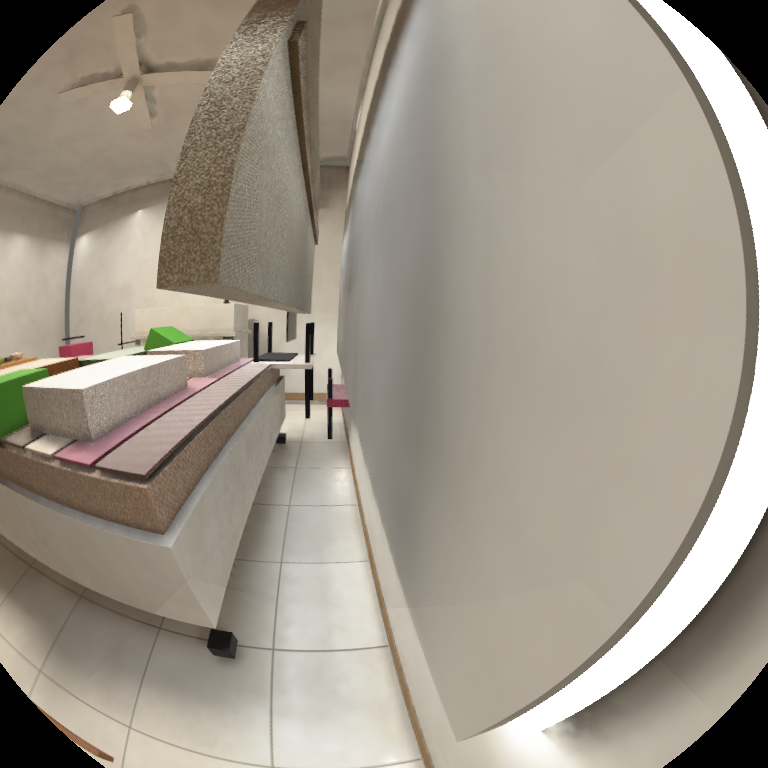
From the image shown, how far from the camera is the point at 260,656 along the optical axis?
50.8 cm

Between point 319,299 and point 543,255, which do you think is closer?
point 543,255

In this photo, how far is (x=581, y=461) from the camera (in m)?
0.066

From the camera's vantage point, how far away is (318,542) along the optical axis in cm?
107.6

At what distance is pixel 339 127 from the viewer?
177.0cm

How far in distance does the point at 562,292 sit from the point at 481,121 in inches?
4.51

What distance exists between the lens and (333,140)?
77.91 inches

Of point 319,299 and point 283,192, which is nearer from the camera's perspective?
point 283,192

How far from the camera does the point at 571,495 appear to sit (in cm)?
6.8

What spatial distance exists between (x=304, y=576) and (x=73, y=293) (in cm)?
449.3

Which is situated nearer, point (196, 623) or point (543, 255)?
point (543, 255)

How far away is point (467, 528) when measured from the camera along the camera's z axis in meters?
0.130

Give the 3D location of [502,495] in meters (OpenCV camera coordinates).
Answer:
(0.049, 0.046, 0.104)

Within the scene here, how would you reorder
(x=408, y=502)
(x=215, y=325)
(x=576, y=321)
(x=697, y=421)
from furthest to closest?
(x=215, y=325) → (x=408, y=502) → (x=576, y=321) → (x=697, y=421)

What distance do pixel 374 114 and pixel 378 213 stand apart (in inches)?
18.52

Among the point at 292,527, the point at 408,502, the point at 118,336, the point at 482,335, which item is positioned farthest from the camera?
the point at 118,336

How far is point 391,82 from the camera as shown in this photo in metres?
0.322

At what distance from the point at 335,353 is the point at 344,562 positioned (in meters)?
2.271

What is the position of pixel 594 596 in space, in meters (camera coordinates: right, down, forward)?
(0.059, 0.060, 0.049)

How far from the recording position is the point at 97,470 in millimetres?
350

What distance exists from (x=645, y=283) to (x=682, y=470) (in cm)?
4.3

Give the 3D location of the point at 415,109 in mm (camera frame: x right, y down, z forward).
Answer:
(34, -293, 204)

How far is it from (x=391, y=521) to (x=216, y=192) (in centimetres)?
43.7
